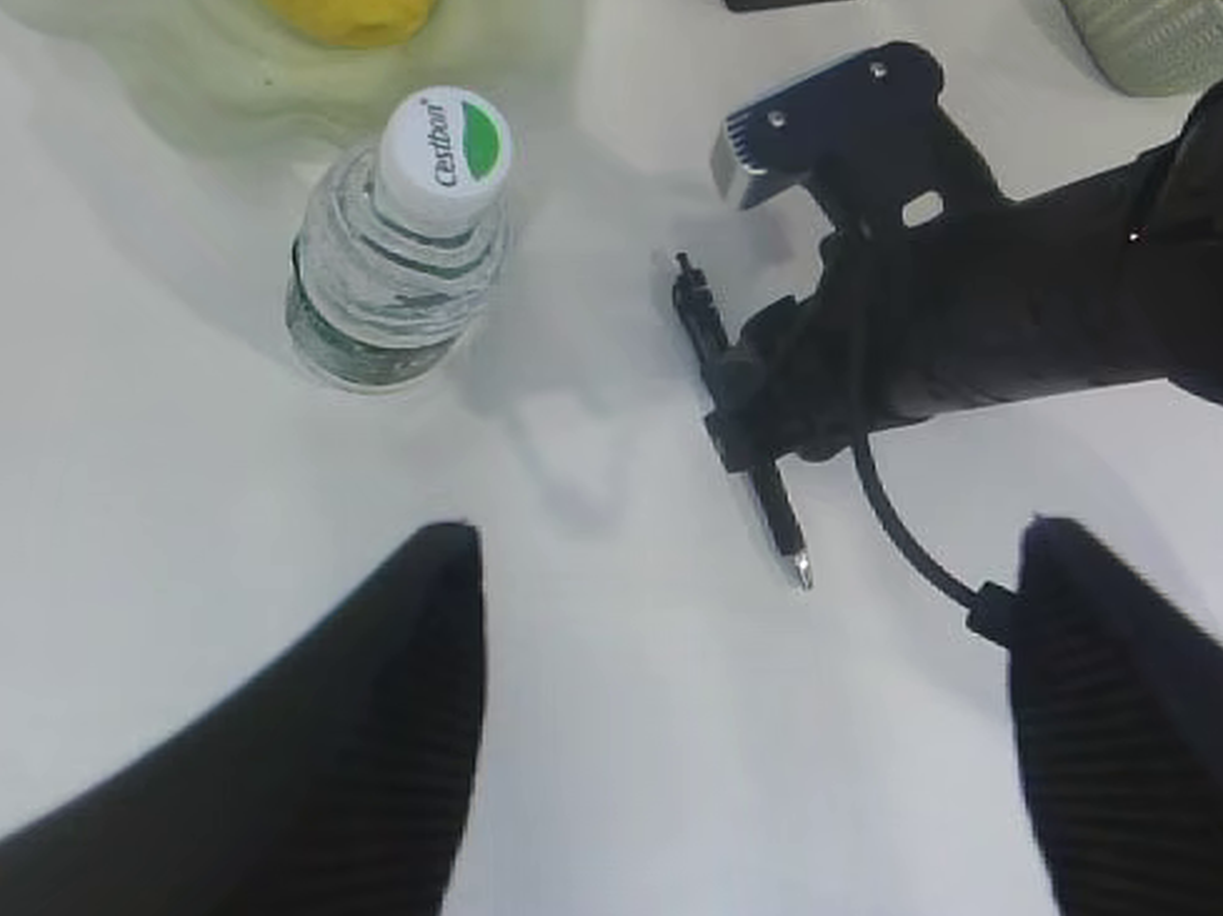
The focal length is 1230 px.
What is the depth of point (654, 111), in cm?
54.0
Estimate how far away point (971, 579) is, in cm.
53.4
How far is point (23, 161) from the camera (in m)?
0.436
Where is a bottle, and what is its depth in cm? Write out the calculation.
Position in the image: (403, 239)
Endpoints: (307, 206), (500, 271)
Apparent size = sqrt((500 - 307)^2 + (271 - 206)^2) = 204 px
Physical size: about 5.8 cm
Depth = focal length * physical size / apparent size = 1230 * 5.8 / 204 = 35.0 cm
